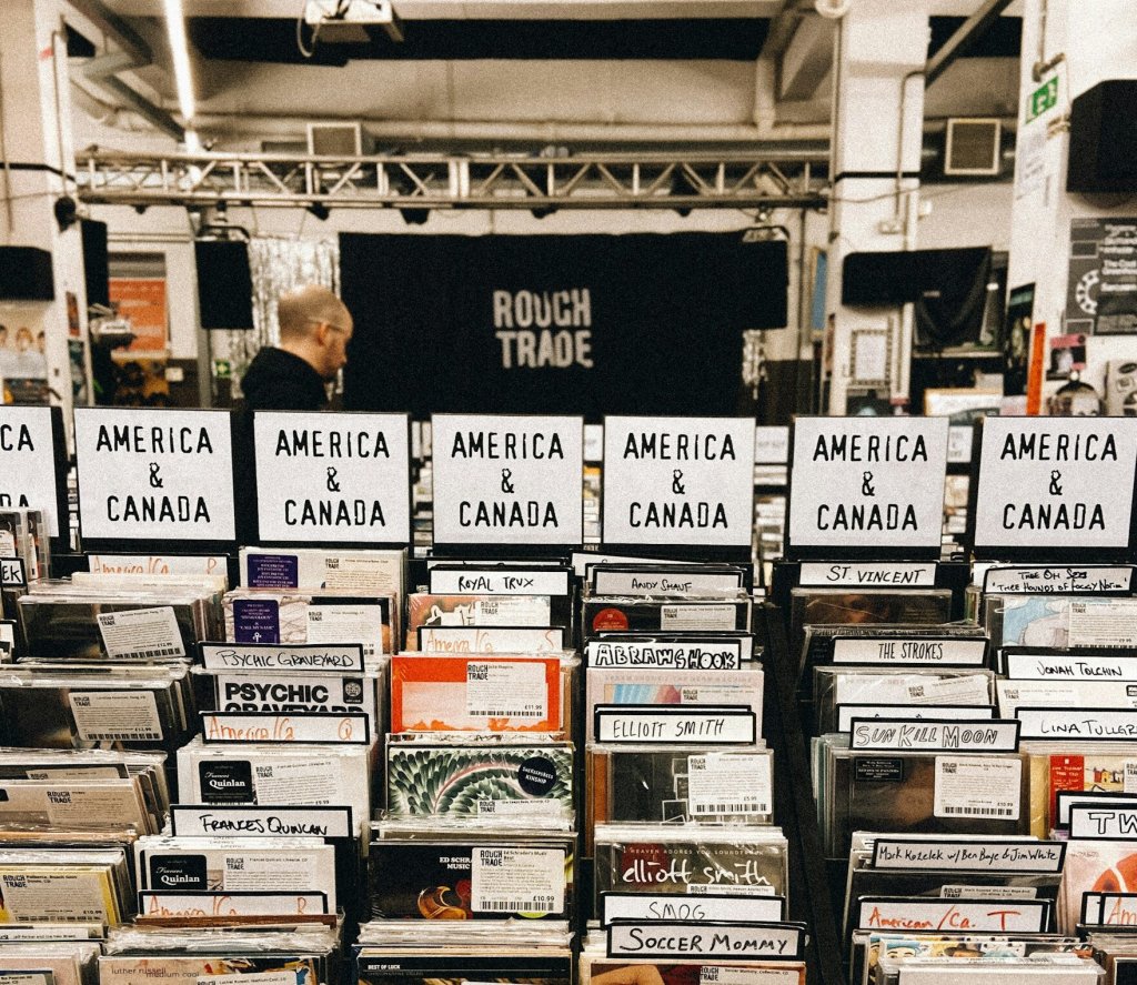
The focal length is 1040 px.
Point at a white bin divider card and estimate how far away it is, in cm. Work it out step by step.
Pixel: (866, 486)
Endpoints: (788, 508), (946, 465)
Apparent span = sqrt((946 - 788)^2 + (508 - 465)^2) = 164 px
Physical span ≈ 15.6 cm
Distance = focal length * physical span / apparent span = 1040 * 15.6 / 164 = 98.9 cm
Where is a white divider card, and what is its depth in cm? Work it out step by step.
Pixel: (704, 941)
Endpoints: (609, 938), (804, 941)
Apparent span = sqrt((804 - 609)^2 + (941 - 938)^2) = 195 px
Physical span ≈ 14.6 cm
Distance = focal length * physical span / apparent span = 1040 * 14.6 / 195 = 77.9 cm
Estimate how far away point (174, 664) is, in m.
0.917
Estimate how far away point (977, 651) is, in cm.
92.0
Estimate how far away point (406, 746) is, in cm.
85.4
